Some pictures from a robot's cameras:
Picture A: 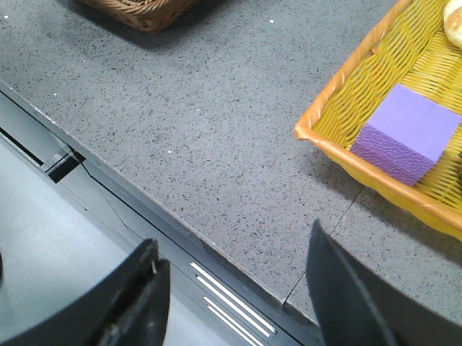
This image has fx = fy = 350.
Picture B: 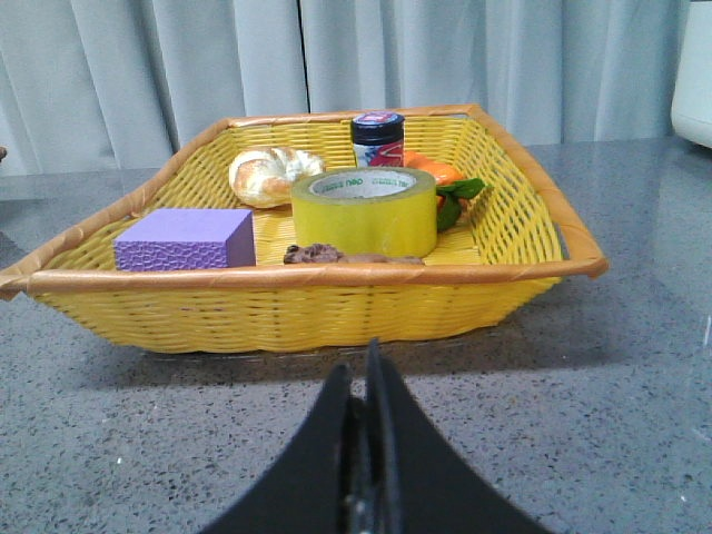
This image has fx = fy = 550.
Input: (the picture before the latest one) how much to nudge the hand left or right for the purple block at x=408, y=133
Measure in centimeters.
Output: 13.9 to the right
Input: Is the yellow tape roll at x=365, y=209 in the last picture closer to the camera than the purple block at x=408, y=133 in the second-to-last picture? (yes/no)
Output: no
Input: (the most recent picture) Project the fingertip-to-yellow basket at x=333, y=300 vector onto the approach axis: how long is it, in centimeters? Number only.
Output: 14.0
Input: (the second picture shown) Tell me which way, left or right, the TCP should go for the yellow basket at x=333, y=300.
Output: left
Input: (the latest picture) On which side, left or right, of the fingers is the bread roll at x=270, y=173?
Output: left
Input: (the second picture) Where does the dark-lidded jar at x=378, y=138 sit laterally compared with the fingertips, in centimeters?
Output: 1.6 to the right
